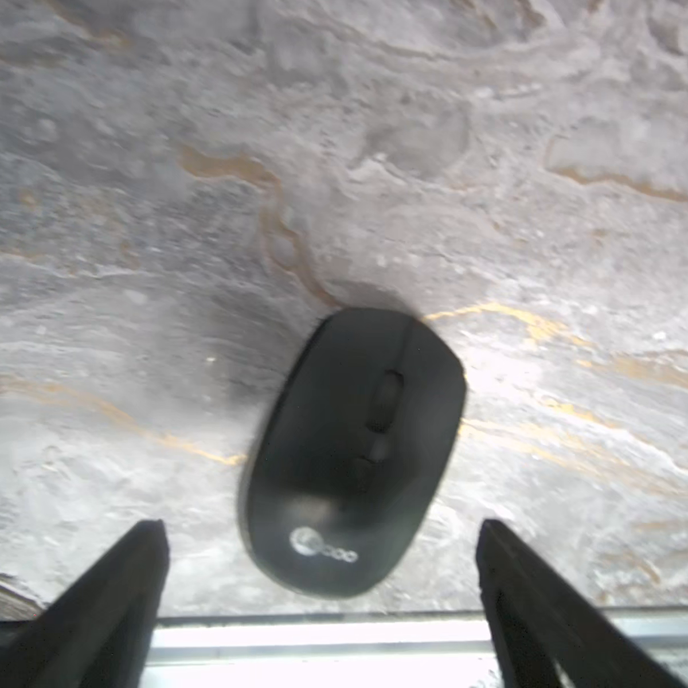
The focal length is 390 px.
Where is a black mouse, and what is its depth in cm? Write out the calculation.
Pixel: (358, 438)
Opposite edges: (270, 417), (435, 488)
Apparent size = √((435 - 270)² + (488 - 417)²) = 180 px
Physical size ≈ 5.5 cm
Depth = focal length × physical size / apparent size = 390 × 5.5 / 180 = 11.9 cm
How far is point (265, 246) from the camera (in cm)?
12.5
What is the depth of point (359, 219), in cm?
12.2
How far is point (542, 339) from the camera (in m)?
0.132
